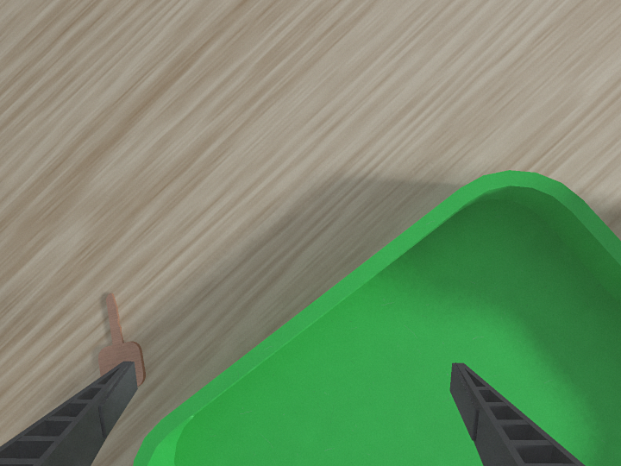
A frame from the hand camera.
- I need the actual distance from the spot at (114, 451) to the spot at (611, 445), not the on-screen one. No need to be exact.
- 28 cm
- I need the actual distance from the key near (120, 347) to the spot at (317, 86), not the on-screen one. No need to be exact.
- 20 cm
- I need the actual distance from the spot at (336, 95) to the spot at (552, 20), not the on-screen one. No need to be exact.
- 13 cm
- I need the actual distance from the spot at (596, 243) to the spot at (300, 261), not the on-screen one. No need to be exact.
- 15 cm
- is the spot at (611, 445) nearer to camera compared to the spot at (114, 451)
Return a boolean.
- true
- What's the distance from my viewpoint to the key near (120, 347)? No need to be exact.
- 28 cm
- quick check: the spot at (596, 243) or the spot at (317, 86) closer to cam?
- the spot at (596, 243)
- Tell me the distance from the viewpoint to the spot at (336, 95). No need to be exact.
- 28 cm
